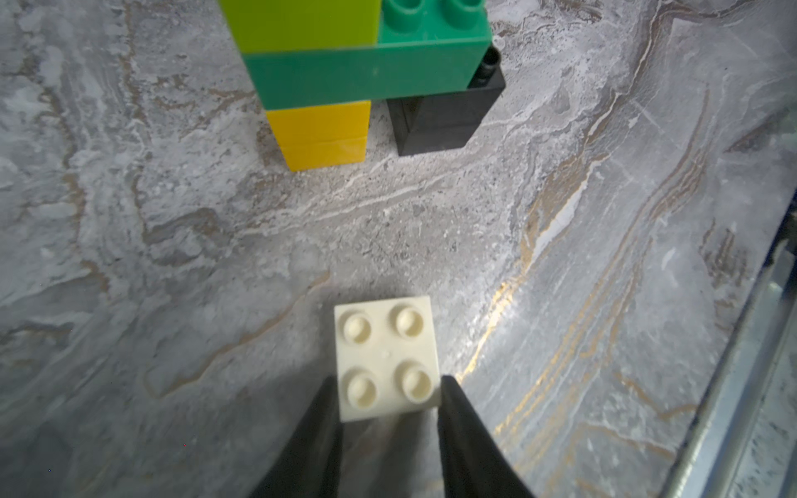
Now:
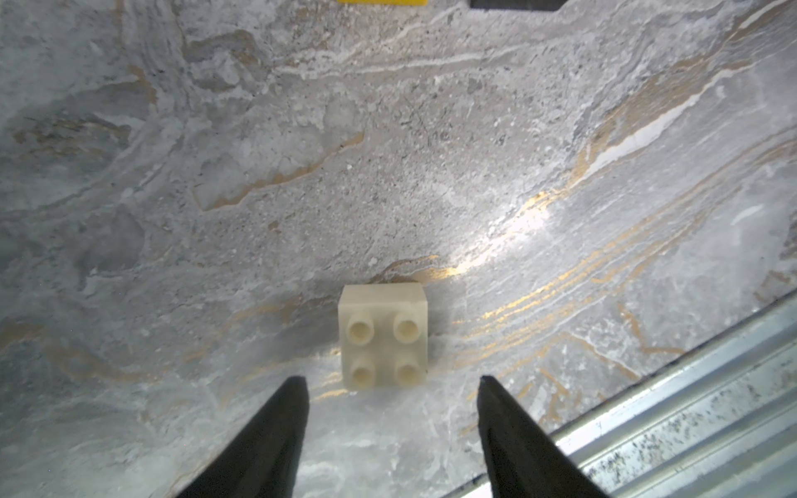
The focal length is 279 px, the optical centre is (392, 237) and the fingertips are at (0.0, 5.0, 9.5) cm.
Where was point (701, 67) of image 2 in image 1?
[578, 162]
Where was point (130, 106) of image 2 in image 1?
[76, 301]
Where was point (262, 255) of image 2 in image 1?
[230, 435]
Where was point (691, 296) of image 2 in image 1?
[669, 343]
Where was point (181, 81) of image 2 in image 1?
[139, 264]
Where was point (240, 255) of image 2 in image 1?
[202, 444]
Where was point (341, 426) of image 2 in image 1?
out of view
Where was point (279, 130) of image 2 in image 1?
[244, 287]
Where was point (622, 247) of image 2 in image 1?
[591, 314]
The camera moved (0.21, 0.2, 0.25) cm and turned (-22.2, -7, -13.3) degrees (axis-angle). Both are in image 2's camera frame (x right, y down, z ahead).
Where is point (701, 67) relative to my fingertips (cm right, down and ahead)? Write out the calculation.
In image 1: (578, 162)
Lens distortion: small, but non-square pixels can throw off triangulation
Estimated depth ~ 10.7 cm
Right of the camera ~ 11.9 cm
Down from the camera ~ -6.1 cm
From the fingertips = (right, down, depth) - fingertips = (11.9, -6.1, 10.7) - (0.0, 5.0, 9.5) = (11.9, -11.1, 1.2) cm
Would closing now pinch that exact spot? no
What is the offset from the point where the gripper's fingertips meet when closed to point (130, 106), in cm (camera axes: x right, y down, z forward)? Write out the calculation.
In image 1: (76, 301)
Lens distortion: small, but non-square pixels can throw off triangulation
Estimated depth ~ 10.0 cm
Right of the camera ~ -9.5 cm
Down from the camera ~ -4.4 cm
From the fingertips = (right, down, depth) - fingertips = (-9.5, -4.4, 10.0) - (0.0, 5.0, 9.5) = (-9.5, -9.4, 0.5) cm
Would closing now pinch that exact spot? no
